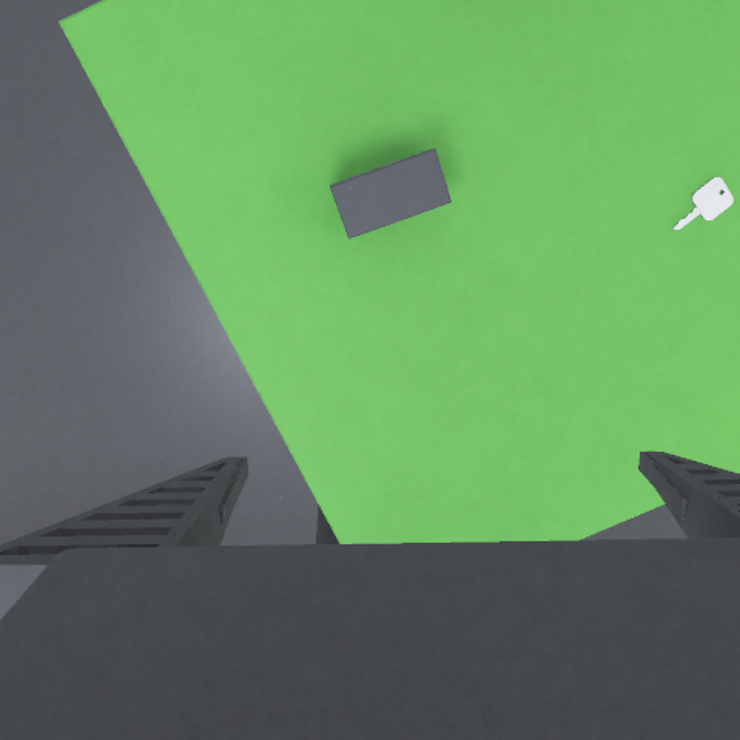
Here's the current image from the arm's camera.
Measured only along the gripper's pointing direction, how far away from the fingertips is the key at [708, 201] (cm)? The key at [708, 201] is 34.6 cm ahead.
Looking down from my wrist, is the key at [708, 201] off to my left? no
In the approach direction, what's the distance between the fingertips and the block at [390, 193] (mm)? Something like 292 mm.
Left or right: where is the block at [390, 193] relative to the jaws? Pretty sure it's left.
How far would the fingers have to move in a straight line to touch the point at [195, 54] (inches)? Roughly 15.2 in.
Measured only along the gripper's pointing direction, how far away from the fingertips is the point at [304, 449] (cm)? 33.3 cm along the approach axis.
